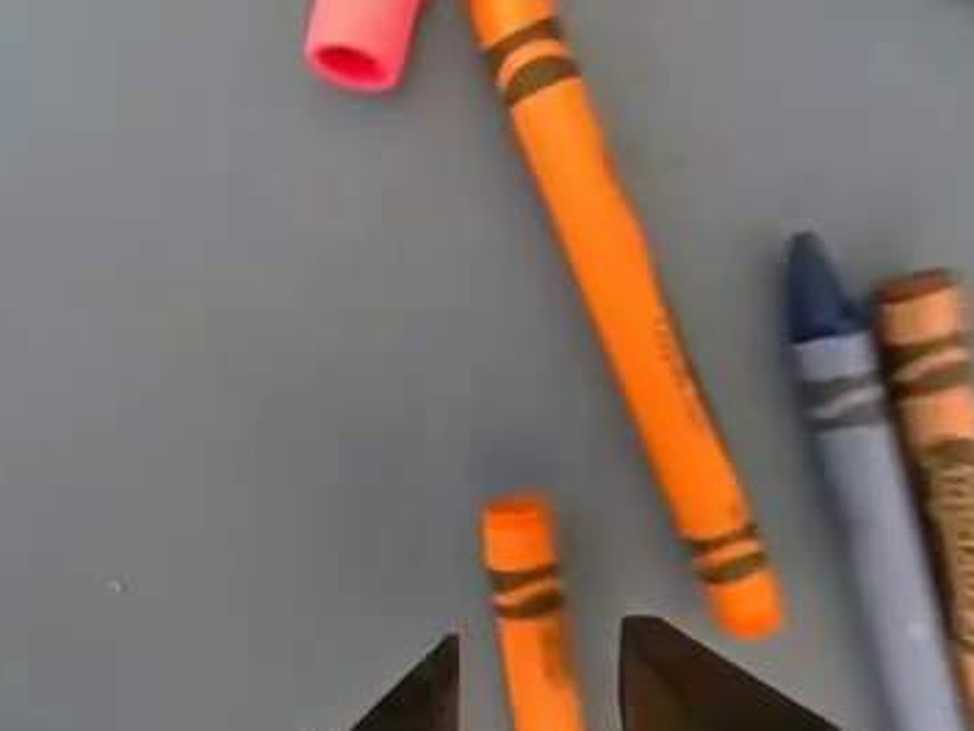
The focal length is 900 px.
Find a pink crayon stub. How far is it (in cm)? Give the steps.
Location: (355, 42)
Opposite edges: (305, 45), (408, 45)
Size in the image = 408 - 305 = 103 px
Physical size ~ 1.1 cm
Distance = focal length * physical size / size in the image = 900 * 1.1 / 103 = 9.6 cm
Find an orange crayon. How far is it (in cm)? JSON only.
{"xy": [516, 521], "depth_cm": 10.8}
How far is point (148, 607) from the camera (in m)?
0.119
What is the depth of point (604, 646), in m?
0.119
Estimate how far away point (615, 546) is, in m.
0.115
